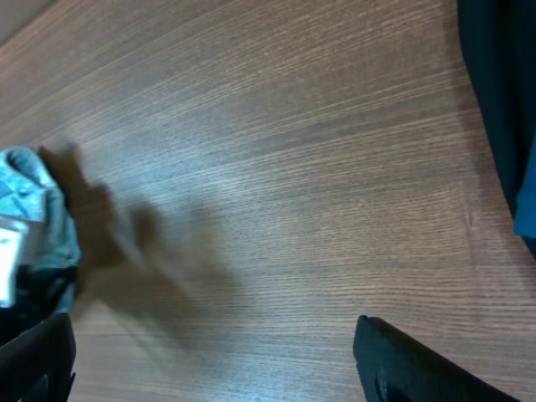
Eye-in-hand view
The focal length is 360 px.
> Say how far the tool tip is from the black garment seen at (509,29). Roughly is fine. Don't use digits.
Twenty-three centimetres
